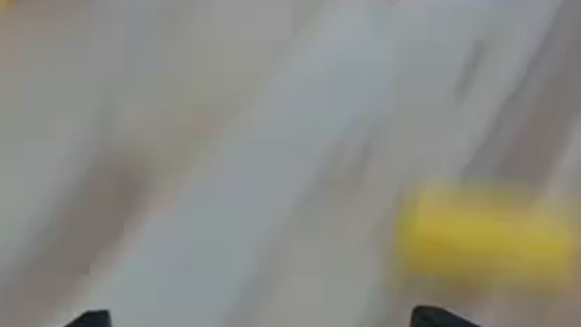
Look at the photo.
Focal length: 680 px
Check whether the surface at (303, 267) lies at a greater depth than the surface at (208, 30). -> No
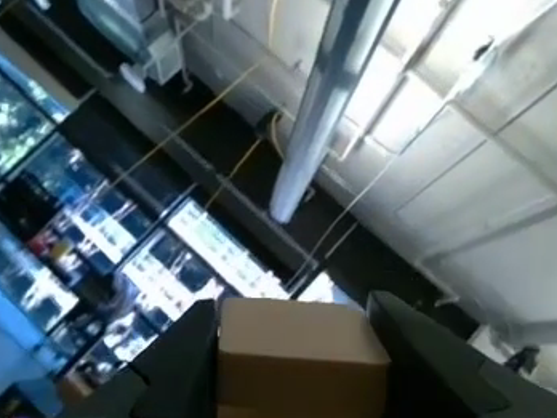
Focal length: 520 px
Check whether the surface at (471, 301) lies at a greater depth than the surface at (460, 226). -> Yes
